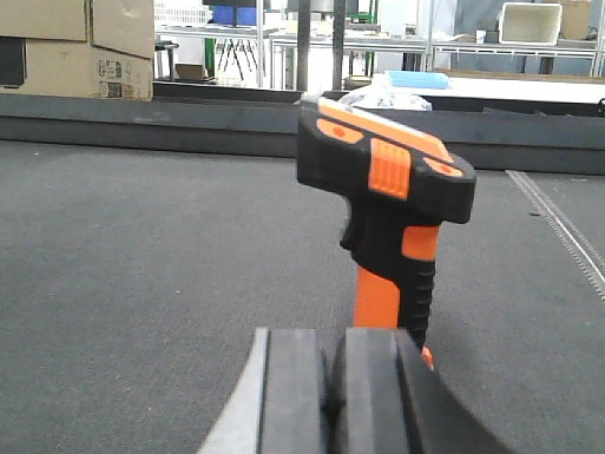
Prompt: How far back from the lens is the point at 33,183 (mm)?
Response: About 787 mm.

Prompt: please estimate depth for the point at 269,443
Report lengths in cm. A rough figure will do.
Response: About 8 cm.

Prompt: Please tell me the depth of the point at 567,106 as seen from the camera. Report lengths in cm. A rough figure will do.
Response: About 184 cm.

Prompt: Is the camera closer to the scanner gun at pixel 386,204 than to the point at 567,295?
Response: Yes.

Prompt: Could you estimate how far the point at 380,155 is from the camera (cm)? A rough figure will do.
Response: About 28 cm.

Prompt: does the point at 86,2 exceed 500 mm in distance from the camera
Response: Yes.

